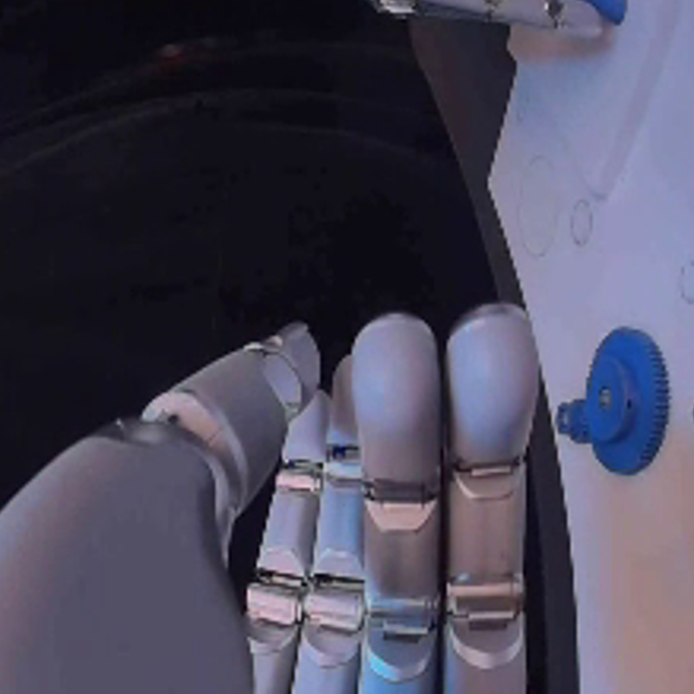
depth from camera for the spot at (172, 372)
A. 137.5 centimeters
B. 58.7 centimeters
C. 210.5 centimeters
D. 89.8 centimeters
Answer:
B. 58.7 centimeters
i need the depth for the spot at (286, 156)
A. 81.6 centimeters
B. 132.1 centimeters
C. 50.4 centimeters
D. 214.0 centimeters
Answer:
A. 81.6 centimeters
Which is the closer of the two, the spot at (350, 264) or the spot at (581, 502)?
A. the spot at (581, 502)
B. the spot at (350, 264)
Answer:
A. the spot at (581, 502)
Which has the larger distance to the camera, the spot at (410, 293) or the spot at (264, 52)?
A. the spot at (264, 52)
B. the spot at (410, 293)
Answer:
A. the spot at (264, 52)
